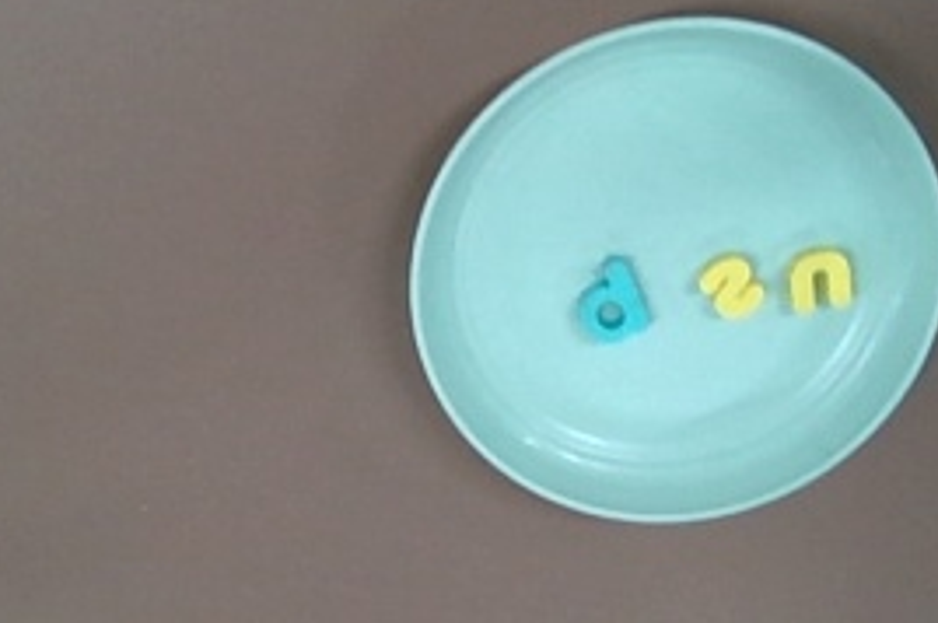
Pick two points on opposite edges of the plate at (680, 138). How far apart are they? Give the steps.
Physical size ≈ 19.8 cm
Edge pixels: (680, 19), (680, 523)
Apparent size = 523 - 19 = 504 px
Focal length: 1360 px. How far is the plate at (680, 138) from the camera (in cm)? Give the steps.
Depth = focal length · physical size / apparent size = 1360 · 19.8 / 504 = 53.4 cm
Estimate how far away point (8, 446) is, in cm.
55.8
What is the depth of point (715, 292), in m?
0.520
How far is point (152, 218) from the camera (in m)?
0.517
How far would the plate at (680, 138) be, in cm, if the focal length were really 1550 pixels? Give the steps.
Depth = focal length · physical size / apparent size = 1550 · 19.8 / 504 = 60.9 cm
